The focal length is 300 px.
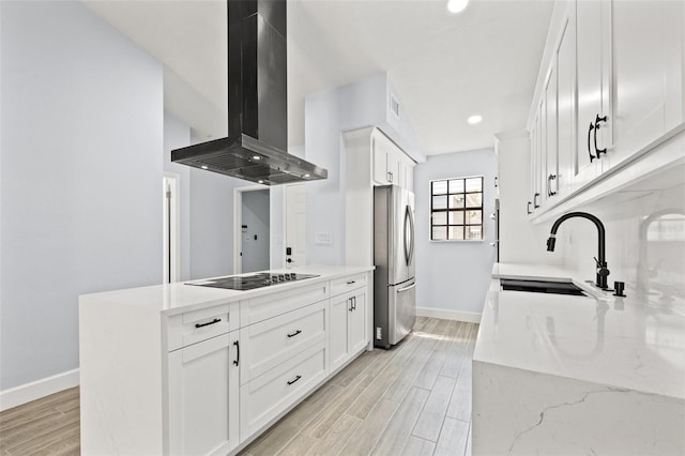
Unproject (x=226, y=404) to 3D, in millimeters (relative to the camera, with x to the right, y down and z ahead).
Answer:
(-606, 918, 1589)

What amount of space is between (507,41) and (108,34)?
341 cm

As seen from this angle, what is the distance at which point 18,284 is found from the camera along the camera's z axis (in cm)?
219

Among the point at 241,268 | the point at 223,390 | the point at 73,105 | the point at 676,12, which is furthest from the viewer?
the point at 241,268

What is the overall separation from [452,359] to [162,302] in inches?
110

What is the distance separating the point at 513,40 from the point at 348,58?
1.38m

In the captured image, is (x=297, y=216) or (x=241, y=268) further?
(x=241, y=268)

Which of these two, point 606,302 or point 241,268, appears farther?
point 241,268

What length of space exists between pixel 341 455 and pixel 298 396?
1.70ft

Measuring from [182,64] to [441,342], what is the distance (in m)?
4.21

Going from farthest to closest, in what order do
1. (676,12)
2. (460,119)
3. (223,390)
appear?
(460,119) > (223,390) > (676,12)

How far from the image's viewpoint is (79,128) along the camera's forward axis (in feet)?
8.26

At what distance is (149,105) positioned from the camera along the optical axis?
119 inches

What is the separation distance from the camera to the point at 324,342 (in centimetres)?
247

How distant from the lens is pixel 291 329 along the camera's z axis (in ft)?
6.86

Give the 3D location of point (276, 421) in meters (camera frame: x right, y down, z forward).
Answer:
(-0.43, 1.27, 2.00)

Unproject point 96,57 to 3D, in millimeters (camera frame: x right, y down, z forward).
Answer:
(-2120, -1473, 2629)

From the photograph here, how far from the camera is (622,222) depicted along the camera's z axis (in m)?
1.57

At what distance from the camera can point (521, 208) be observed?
3.42 metres

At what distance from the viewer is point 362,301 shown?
10.4 ft

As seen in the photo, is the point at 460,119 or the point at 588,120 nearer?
the point at 588,120

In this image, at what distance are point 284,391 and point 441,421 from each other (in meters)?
1.09

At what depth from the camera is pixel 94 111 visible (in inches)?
103
